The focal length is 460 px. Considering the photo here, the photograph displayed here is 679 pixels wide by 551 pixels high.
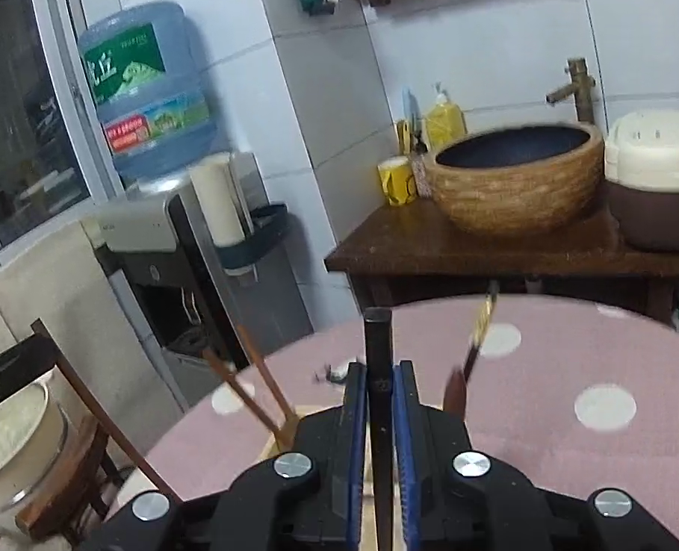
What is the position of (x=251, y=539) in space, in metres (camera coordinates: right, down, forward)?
(-0.014, 0.039, 0.059)

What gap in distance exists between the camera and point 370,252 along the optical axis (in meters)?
0.97

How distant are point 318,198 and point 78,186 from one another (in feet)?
2.15

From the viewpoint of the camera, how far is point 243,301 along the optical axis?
1.05 meters

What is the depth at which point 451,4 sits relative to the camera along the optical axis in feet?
3.26

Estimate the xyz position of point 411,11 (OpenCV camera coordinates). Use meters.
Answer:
(0.180, -0.695, 1.056)

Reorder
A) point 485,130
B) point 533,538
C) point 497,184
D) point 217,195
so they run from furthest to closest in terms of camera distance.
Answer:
point 485,130 > point 217,195 > point 497,184 > point 533,538

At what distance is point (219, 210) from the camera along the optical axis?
882mm

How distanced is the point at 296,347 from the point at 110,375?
665 mm

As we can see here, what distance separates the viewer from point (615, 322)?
527mm

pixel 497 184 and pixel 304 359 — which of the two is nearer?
pixel 304 359

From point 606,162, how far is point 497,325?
32.5 centimetres

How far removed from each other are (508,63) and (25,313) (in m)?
1.32

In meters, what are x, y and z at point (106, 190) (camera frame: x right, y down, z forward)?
(-0.630, -0.222, 1.106)

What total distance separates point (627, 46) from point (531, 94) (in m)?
0.28

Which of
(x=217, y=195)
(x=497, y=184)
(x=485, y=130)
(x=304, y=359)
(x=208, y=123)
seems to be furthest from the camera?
(x=485, y=130)

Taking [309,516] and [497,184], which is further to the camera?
[497,184]

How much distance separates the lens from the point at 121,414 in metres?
1.10

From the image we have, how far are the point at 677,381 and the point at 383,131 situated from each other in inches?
39.24

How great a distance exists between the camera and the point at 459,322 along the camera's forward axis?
0.65m

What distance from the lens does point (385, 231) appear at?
104.8 centimetres

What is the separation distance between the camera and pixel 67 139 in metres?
1.03
